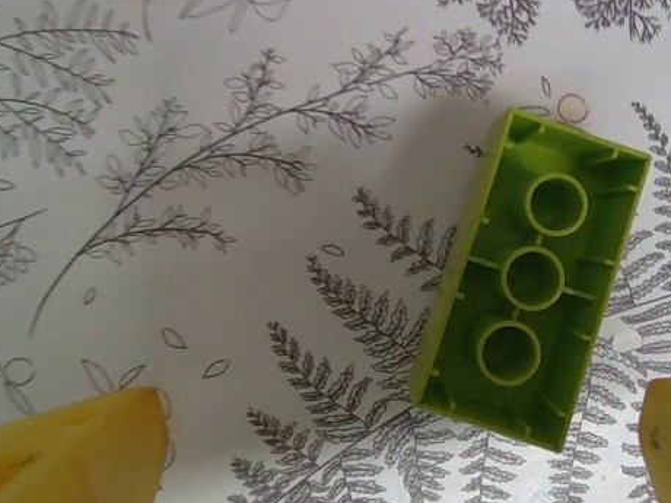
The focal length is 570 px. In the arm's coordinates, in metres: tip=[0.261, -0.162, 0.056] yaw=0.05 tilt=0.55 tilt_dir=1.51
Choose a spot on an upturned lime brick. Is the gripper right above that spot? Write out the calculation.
Upturned lime brick: pixel (533, 277)
Where the gripper would land: (390, 365)
Error right in the picture ~ 0.031 m
Error up in the picture ~ 0.020 m
Picture right, in the arm's axes = (cos(yaw), sin(yaw)) = (cos(0.05), sin(0.05)) = (0.999, 0.050)
Picture up, in the arm's axes = (-sin(yaw), cos(yaw)) = (-0.050, 0.999)
Move = error right * picture right + error up * picture up = 0.031 * (0.999, 0.050) + 0.020 * (-0.050, 0.999) = (0.030, 0.022) m
New position = tip + move = (0.261, -0.162) + (0.030, 0.022) = (0.291, -0.140) m
Distance to move = sqrt(0.030**2 + 0.022**2) = 0.037 m
Lined up (within 0.02 m)? 0.037 >= 0.02, so no
